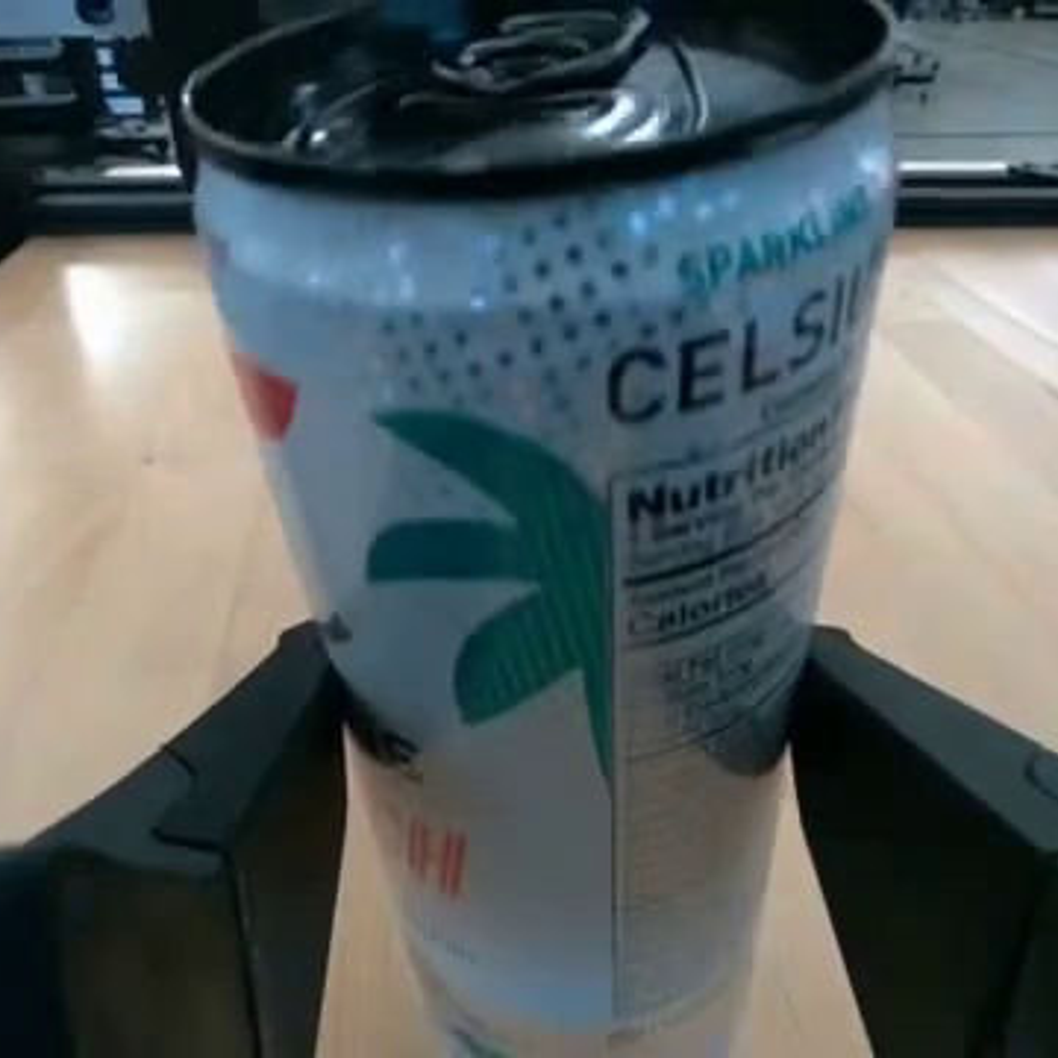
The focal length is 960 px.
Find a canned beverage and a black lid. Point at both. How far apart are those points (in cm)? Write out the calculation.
Canned beverage: at (545, 207), depth ≈ 5.6 cm
Black lid: at (512, 98), depth ≈ 7.6 cm
Offset across the image ≈ 1.5 cm
Depth offset = 7.6 − 5.6 = 2.0 cm
Straight-line distance = √(offset across the image² + depth offset²) = √(1.5² + 2.0²) = 2.5 cm
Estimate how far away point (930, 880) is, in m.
0.075
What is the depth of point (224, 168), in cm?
6.4
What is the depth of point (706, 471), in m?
0.066
